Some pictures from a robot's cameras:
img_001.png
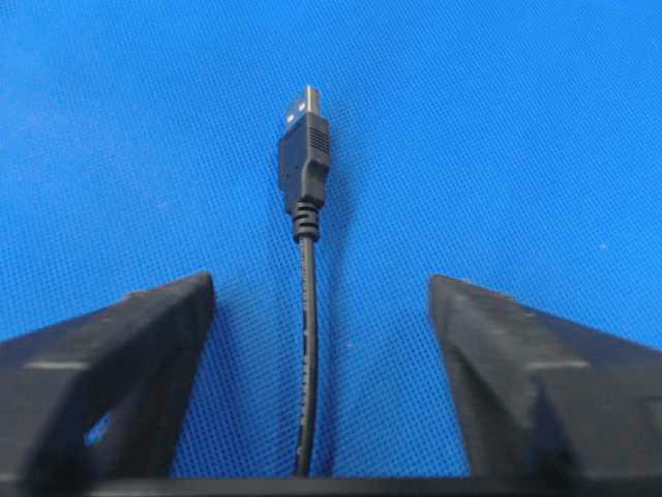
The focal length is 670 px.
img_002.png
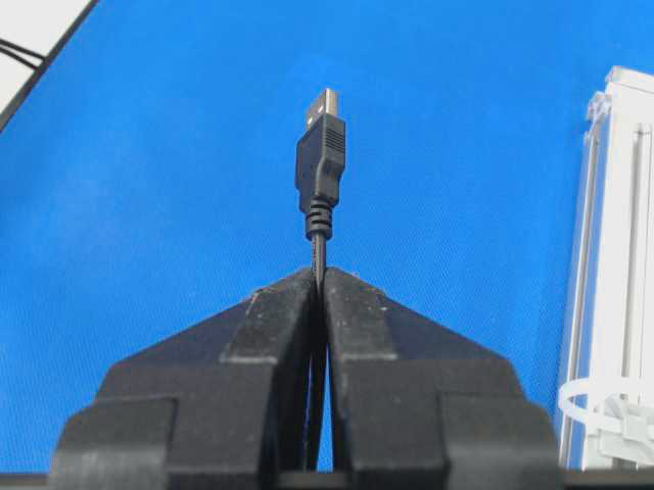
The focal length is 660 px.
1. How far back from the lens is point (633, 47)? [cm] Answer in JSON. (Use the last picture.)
{"answer_cm": 34.9}
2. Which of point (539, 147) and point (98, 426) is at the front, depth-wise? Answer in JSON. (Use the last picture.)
{"answer": "point (98, 426)"}
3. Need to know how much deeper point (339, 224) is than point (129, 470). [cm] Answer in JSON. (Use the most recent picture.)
{"answer_cm": 21.0}
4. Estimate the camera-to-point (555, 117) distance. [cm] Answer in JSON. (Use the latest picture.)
{"answer_cm": 32.5}
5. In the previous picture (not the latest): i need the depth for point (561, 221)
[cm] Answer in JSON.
{"answer_cm": 18.8}
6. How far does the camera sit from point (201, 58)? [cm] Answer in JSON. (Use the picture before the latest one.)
{"answer_cm": 20.9}
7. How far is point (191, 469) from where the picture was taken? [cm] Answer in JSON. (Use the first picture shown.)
{"answer_cm": 14.9}
